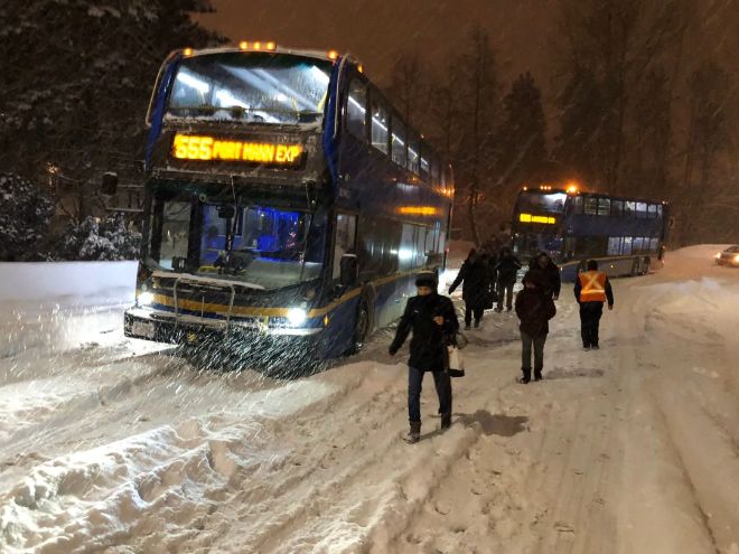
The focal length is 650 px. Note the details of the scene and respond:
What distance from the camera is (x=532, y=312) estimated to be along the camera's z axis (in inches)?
354

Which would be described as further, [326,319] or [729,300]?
[729,300]

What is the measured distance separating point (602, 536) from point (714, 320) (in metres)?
12.8

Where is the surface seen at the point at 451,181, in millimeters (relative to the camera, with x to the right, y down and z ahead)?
(2686, -3106, 21156)

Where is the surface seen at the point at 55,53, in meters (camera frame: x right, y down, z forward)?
(-10.33, -7.37, 21.41)

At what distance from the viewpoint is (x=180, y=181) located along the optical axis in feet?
30.0

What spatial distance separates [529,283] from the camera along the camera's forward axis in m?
9.10

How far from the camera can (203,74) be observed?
30.7ft

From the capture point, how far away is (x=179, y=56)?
9517mm

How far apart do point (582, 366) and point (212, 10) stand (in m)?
21.9

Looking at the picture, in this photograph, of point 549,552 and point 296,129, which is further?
point 296,129

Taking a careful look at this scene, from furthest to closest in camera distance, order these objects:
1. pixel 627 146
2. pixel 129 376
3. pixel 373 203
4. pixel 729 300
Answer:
1. pixel 627 146
2. pixel 729 300
3. pixel 373 203
4. pixel 129 376

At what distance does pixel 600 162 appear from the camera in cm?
5348

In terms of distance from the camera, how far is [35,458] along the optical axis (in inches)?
221

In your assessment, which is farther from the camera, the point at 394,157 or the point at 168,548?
the point at 394,157

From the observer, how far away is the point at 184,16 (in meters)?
25.5

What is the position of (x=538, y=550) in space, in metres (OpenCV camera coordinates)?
(1.17, 1.89, 4.48)

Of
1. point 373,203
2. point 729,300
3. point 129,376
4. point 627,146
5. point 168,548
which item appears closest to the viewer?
point 168,548

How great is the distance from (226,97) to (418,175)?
6349 mm

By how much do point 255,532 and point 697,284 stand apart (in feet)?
80.3

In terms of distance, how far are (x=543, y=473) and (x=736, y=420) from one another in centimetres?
328

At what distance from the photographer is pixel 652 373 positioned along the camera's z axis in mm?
9981

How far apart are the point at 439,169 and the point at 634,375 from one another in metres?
9.51
